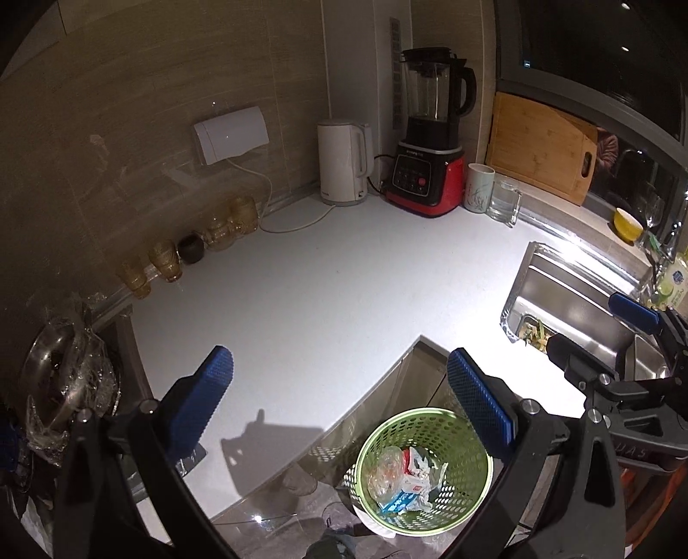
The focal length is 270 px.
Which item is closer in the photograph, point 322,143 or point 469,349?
point 469,349

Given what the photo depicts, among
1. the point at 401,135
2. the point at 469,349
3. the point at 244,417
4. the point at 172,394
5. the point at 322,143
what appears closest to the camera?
the point at 172,394

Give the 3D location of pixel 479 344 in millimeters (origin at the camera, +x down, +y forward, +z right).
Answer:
(108, 393, 235)

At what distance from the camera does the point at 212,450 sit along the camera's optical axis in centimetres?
28.6

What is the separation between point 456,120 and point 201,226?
742 mm

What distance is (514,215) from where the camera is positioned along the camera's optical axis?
637 millimetres

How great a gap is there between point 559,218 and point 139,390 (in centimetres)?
112.2

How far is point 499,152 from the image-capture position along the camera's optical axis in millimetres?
717

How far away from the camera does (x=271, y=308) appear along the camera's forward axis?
1.603 feet

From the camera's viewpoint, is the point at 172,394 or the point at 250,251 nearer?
the point at 172,394

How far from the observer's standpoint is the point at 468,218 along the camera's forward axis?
69.7cm

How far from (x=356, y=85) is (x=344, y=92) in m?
0.053

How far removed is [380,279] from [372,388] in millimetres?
232

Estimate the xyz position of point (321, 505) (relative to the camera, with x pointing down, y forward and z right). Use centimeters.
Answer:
(81.7, 70.5, -6.4)

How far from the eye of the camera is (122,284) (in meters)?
0.527

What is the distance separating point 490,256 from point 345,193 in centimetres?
43.9

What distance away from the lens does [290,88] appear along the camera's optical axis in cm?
62.7

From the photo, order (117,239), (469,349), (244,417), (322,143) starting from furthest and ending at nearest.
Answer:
(322,143) > (117,239) > (469,349) > (244,417)

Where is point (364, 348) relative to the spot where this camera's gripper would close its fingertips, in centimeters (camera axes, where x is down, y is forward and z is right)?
(7.3, 28.1, 4.0)

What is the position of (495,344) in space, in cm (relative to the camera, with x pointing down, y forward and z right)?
(10.9, 38.8, 26.5)

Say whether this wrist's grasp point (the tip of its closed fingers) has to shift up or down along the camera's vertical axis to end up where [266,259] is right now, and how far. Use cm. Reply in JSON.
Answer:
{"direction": "up", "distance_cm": 8.4}

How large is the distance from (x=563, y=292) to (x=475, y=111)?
60.1cm

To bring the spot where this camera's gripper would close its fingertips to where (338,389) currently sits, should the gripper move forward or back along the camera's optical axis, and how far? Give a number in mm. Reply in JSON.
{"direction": "forward", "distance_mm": 230}

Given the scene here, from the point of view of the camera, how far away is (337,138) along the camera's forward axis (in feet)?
2.125

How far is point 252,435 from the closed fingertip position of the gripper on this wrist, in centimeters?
28.0

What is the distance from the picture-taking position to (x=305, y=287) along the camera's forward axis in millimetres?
525
